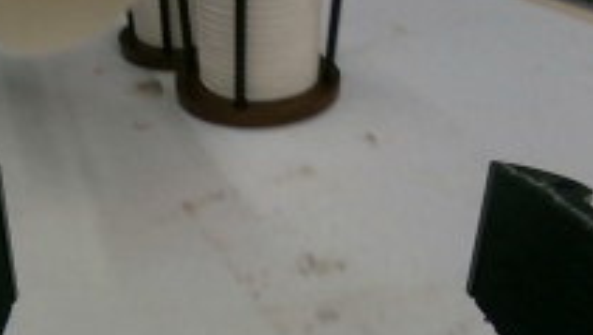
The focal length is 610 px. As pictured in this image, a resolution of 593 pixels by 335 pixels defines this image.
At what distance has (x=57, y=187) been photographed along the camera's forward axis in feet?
1.034

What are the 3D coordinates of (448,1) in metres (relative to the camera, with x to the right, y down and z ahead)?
(0.125, -0.139, 0.564)

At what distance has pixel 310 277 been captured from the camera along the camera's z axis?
10.32 inches

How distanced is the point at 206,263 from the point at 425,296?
93mm

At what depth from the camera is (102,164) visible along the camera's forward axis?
334mm

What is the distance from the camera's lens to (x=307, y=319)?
0.241 meters

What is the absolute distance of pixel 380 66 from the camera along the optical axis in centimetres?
45.1

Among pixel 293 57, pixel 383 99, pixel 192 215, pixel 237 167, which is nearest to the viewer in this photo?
pixel 192 215

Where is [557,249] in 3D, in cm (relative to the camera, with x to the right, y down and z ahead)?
(3.6, 1.2, 9.3)

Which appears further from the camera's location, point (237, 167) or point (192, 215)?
point (237, 167)

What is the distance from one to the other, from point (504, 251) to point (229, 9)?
0.273 meters

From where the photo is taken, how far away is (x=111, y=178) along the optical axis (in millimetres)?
323

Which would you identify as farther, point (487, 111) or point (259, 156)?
point (487, 111)

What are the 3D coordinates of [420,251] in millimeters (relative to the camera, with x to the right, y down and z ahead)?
(53, 38, 279)

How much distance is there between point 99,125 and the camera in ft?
1.229

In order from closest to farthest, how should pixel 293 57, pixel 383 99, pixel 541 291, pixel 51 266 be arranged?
pixel 541 291, pixel 51 266, pixel 293 57, pixel 383 99

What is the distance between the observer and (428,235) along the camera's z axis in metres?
0.290

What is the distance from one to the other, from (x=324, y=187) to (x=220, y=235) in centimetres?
6.4

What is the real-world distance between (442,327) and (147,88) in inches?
10.43

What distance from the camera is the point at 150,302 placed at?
9.63 inches

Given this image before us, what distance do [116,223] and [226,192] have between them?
0.192 ft

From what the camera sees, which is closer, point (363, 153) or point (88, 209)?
point (88, 209)

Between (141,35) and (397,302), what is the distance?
11.87 inches
